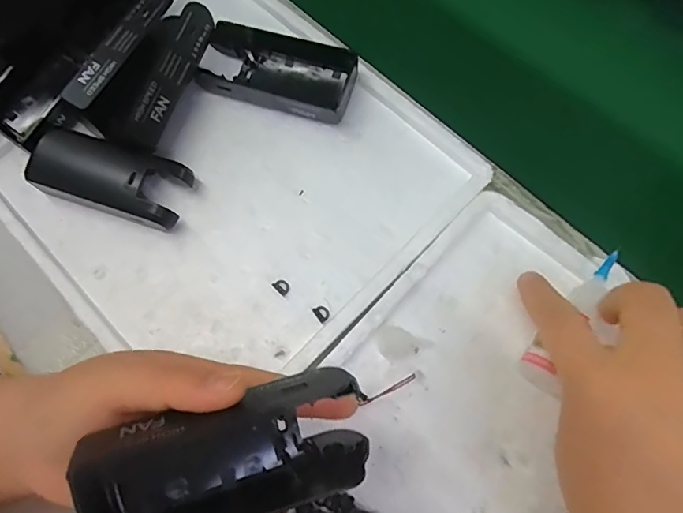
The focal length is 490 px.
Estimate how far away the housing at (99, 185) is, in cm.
31.8
